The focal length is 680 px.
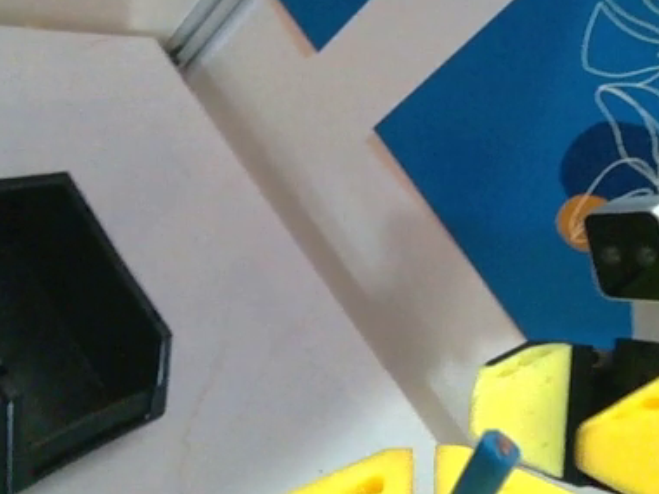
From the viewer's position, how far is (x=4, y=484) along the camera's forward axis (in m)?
0.40

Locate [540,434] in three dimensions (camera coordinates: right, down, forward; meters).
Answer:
(0.086, 0.077, 0.273)

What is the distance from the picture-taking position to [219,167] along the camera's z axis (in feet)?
2.51

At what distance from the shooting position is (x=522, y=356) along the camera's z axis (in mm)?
292

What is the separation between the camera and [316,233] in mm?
846

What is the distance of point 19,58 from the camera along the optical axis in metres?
0.66

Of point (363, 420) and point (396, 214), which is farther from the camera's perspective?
point (396, 214)

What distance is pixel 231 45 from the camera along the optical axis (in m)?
0.85

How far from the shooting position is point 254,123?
86.0 centimetres

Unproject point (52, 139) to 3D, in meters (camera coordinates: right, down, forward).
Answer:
(-0.240, -0.094, 0.625)

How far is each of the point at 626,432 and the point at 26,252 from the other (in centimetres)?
45.0

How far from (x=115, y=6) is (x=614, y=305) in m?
0.61

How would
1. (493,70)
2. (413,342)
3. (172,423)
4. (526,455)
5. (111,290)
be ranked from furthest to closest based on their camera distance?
(413,342)
(493,70)
(172,423)
(111,290)
(526,455)

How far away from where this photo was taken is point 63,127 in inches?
25.39

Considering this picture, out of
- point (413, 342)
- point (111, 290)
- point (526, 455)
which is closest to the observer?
point (526, 455)

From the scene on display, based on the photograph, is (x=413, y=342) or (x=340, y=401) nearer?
(x=340, y=401)

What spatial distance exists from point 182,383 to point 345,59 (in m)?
0.41

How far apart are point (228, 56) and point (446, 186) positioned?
32.4 cm

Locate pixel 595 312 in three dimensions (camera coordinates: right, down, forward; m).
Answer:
(0.280, 0.070, 0.693)

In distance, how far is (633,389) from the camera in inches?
10.91

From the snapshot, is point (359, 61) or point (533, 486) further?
point (359, 61)

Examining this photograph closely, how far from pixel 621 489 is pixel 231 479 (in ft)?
1.27

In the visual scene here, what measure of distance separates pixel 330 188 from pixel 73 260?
1.234 feet
